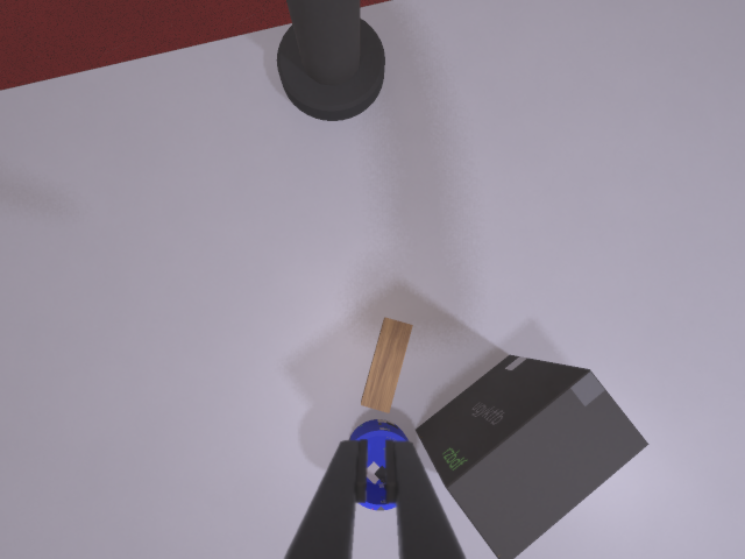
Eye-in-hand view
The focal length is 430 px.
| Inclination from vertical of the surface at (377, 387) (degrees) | 90 |
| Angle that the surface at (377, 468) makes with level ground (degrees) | 0 |
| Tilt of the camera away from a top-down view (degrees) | 7 |
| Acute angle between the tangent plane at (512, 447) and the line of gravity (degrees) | 90 |
